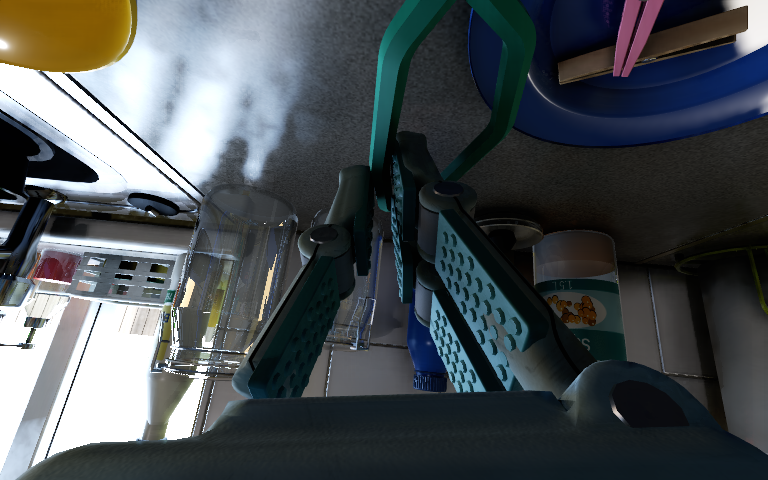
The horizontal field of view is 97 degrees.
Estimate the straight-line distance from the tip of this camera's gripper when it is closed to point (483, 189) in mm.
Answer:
239

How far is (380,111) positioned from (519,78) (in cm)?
3.9

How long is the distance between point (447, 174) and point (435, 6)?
0.255 ft

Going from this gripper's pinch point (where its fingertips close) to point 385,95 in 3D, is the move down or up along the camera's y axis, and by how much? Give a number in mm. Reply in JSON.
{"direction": "up", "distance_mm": 25}

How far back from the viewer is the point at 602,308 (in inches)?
14.85

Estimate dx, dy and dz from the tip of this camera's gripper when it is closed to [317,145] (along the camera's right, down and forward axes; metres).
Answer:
(-0.058, -0.069, 0.168)

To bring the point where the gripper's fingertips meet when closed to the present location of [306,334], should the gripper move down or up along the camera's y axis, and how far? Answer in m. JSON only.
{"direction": "down", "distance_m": 0.034}

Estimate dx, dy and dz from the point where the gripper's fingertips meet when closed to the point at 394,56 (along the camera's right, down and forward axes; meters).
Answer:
(0.003, -0.029, -0.051)

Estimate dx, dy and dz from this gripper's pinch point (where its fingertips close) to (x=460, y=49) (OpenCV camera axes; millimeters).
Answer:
(43, -94, 62)

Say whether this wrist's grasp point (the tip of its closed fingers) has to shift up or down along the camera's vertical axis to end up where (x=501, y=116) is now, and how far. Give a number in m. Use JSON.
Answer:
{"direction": "up", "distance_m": 0.026}

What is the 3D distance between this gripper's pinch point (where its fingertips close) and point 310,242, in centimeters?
4.4

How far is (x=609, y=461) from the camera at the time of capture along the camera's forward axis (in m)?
0.033

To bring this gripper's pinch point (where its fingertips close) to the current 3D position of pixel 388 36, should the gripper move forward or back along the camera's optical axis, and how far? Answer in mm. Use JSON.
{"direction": "back", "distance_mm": 53}

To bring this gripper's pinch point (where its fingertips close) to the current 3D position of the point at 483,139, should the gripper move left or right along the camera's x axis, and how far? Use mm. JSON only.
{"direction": "right", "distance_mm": 36}

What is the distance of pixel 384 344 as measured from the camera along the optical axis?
47.9 cm

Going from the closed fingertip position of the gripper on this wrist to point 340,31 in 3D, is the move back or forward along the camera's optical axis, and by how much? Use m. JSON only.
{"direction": "forward", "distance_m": 0.059}

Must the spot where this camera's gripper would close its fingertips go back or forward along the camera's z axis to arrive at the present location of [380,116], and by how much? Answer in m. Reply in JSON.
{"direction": "back", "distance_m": 0.032}

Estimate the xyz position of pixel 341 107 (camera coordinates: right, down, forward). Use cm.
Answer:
(-3.1, -9.6, 24.8)

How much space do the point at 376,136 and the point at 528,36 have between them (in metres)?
0.047

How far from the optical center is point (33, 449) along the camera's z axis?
1.885 feet
